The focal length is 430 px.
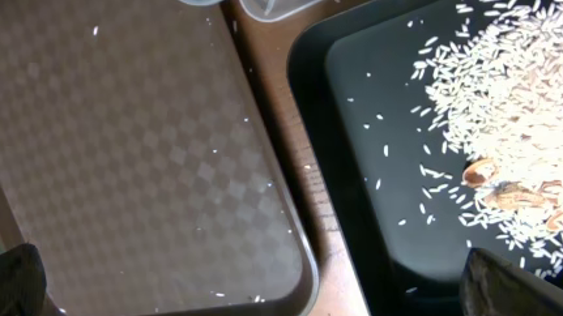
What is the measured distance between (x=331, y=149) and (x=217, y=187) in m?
0.089

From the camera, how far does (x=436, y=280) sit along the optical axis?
261 mm

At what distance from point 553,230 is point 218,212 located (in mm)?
195

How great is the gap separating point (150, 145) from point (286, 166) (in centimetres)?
10.3

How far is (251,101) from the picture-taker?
26.4cm

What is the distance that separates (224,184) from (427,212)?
5.07 inches

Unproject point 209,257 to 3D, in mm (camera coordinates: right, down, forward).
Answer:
(-53, 73, 314)

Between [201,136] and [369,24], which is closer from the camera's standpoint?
[369,24]

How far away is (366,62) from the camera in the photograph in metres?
0.235

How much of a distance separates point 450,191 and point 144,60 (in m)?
0.208

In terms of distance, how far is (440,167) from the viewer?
0.785ft

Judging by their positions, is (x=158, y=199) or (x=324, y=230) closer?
(x=324, y=230)

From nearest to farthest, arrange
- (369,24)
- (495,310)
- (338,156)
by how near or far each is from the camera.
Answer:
(495,310) → (369,24) → (338,156)

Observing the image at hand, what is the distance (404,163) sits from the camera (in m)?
0.246

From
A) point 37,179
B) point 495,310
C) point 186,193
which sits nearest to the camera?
point 495,310

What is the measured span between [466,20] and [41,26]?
11.49 inches

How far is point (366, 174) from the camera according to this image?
0.255 metres

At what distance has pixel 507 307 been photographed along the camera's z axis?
8.5 centimetres

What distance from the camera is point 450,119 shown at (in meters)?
0.230

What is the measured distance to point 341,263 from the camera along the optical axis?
10.91 inches

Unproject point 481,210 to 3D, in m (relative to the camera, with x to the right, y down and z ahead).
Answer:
(0.107, 0.028, 0.239)

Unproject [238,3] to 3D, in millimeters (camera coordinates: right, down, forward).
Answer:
(-26, -93, 248)

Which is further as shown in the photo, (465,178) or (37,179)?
(37,179)
